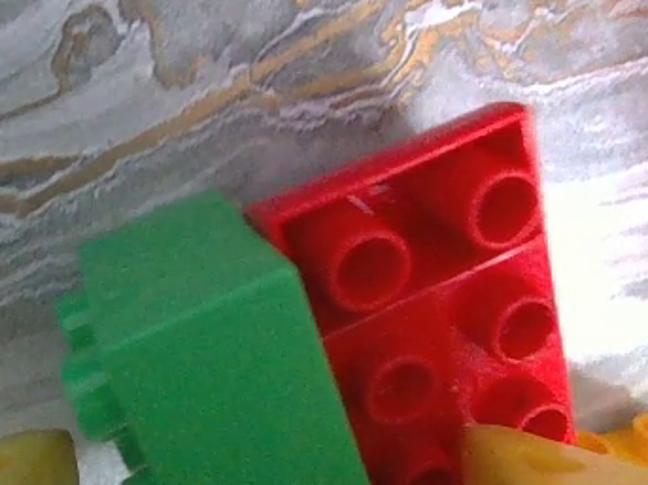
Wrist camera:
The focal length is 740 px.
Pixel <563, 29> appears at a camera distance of 10.7 centimetres.
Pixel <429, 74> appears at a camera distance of 10.2 centimetres.
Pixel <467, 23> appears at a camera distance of 10.2 centimetres.
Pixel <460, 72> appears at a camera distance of 10.3 centimetres.
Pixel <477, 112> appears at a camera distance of 8.5 centimetres.
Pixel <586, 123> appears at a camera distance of 11.4 centimetres.
